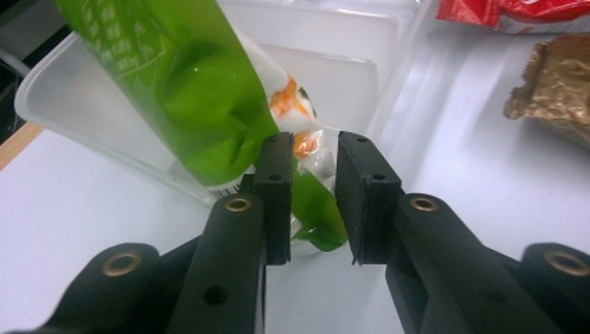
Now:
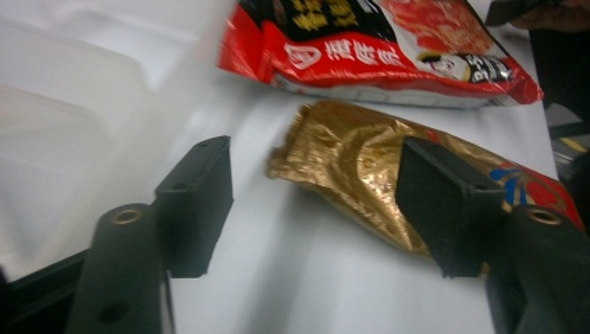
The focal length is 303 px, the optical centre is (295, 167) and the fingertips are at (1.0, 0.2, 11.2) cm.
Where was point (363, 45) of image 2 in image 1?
out of view
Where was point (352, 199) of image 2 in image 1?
out of view
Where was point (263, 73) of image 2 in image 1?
[488, 15]
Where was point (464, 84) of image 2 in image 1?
out of view
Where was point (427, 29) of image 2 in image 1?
out of view
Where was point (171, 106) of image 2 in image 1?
[405, 60]
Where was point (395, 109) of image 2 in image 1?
out of view
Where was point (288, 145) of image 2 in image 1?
[531, 84]
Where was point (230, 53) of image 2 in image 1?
[451, 1]
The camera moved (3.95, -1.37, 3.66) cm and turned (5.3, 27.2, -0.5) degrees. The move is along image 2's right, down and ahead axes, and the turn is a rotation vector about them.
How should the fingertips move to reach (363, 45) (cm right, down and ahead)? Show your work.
In image 1: out of view, so can't triangulate
Estimated depth: about 21.2 cm
Right of the camera = (x - centre x) * depth / focal length = (363 - 295) * 21.2 / 303 = 4.8 cm
Down from the camera = (y - centre y) * depth / focal length = (45 - 167) * 21.2 / 303 = -8.5 cm
Offset = (right, down, depth) - fingertips = (4.8, -8.5, 21.2) - (1.0, 0.2, 11.2) = (3.8, -8.7, 10.0) cm
If I closed now, would that point be between the fingertips? no
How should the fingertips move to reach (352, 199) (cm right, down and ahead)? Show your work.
In image 1: out of view, so can't triangulate
Estimated depth: about 14.8 cm
Right of the camera = (x - centre x) * depth / focal length = (352 - 295) * 14.8 / 303 = 2.8 cm
Down from the camera = (y - centre y) * depth / focal length = (199 - 167) * 14.8 / 303 = 1.6 cm
Offset = (right, down, depth) - fingertips = (2.8, 1.6, 14.8) - (1.0, 0.2, 11.2) = (1.8, 1.4, 3.6) cm
If I closed now, would that point be between the fingertips? no
